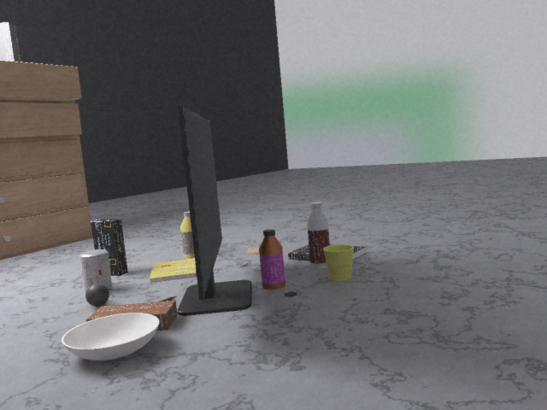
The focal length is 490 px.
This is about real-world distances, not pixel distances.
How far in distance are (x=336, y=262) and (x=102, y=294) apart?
0.586 meters

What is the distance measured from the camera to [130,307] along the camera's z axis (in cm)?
108.8

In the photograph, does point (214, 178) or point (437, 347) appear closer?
point (437, 347)

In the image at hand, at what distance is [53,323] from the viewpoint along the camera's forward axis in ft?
3.733

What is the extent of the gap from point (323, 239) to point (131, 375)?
70.4 centimetres

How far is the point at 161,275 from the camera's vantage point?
1.435m

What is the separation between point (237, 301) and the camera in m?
1.140

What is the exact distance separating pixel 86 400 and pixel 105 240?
822mm

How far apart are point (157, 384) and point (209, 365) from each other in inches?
3.72

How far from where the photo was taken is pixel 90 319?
3.386ft

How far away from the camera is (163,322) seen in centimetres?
102.7

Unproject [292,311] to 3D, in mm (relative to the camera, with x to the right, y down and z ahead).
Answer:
(42, 232, 1073)

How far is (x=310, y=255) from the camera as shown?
4.646ft

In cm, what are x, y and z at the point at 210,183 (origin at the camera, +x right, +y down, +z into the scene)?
(-16.2, -5.6, 127.2)

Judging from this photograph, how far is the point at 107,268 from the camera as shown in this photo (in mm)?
1365

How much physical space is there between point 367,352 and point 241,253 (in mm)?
902

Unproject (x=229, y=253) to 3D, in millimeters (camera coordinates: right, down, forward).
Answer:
(-153, 168, 1712)

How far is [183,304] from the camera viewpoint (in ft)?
3.797

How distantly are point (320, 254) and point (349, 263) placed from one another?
0.481 feet
